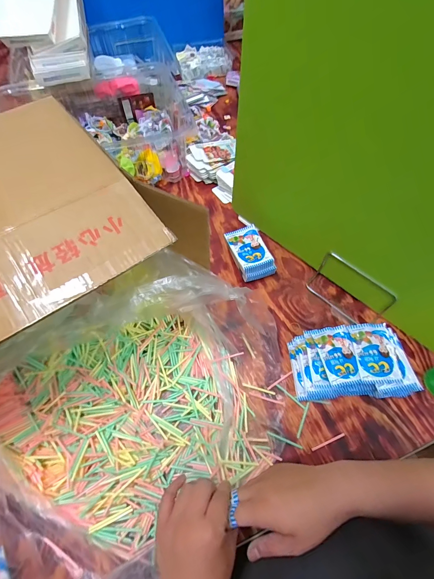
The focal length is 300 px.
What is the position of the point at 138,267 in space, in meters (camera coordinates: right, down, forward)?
(-0.118, -0.034, 0.449)

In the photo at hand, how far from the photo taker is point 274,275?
2.087ft

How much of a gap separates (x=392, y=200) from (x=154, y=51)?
3.129 ft

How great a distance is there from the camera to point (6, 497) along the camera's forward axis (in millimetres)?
411

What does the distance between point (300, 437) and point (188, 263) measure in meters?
0.341

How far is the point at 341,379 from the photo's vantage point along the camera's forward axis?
1.581 feet

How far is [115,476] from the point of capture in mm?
441

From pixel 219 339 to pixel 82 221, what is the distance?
29.6 centimetres

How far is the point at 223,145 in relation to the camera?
79.6cm

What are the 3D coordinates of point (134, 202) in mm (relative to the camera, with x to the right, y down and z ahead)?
(-112, -118, 405)

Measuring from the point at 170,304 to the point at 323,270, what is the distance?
361mm

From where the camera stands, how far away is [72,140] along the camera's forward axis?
0.459m

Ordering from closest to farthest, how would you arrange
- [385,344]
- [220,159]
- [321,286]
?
[385,344], [321,286], [220,159]

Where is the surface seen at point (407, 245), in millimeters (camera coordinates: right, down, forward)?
(319, -73, 496)

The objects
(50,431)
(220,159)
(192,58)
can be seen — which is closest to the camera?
(50,431)

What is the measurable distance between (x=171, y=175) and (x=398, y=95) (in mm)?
528

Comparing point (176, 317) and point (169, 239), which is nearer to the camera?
point (169, 239)

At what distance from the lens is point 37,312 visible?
34.2 cm

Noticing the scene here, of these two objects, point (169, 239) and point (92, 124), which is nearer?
point (169, 239)

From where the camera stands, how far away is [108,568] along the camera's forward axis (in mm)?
401

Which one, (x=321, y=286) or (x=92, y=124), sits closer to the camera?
(x=321, y=286)

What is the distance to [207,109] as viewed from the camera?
943 mm

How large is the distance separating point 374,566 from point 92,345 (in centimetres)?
46.6
